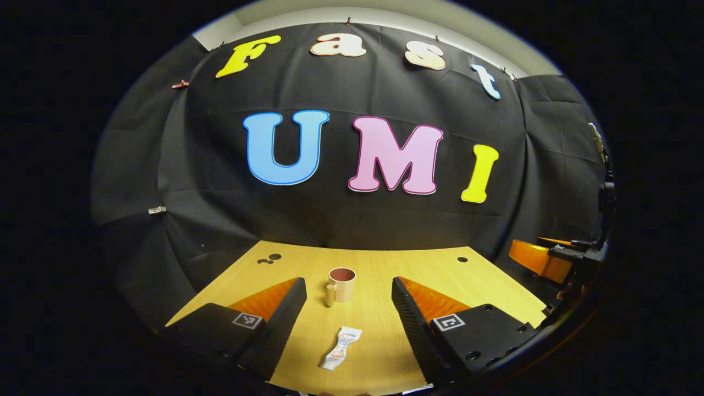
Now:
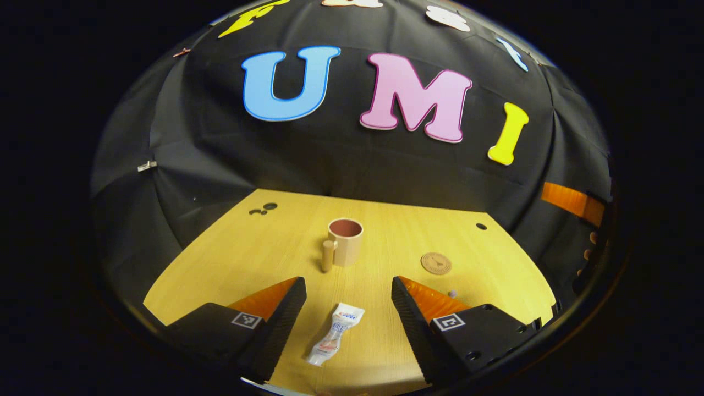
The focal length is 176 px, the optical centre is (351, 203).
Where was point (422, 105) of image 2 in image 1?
[399, 166]
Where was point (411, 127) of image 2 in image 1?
[391, 187]
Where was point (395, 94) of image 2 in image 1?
[376, 159]
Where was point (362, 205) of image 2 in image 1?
[354, 255]
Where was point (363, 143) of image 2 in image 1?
[352, 203]
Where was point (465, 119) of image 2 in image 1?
[437, 170]
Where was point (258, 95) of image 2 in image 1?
[261, 160]
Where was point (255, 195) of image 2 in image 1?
[260, 246]
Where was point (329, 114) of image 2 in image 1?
[322, 178]
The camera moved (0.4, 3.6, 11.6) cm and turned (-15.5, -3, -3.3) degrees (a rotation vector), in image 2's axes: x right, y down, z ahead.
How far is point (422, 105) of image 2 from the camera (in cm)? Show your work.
Match in image 1: (399, 166)
Lens distortion: too large to triangulate
Depth ≈ 42.6 cm
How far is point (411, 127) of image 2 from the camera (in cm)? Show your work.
Match in image 1: (391, 187)
Lens distortion: too large to triangulate
Depth ≈ 47.4 cm
